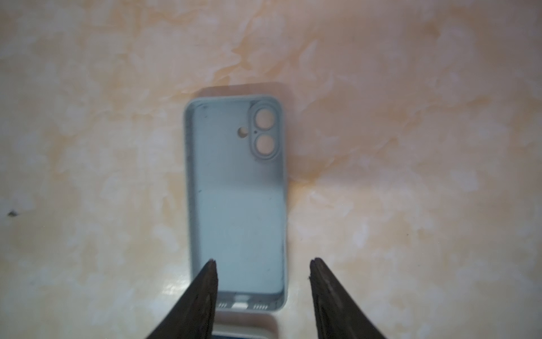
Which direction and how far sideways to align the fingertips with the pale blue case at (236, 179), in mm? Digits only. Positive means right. -22
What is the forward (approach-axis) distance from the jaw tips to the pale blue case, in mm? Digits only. 60
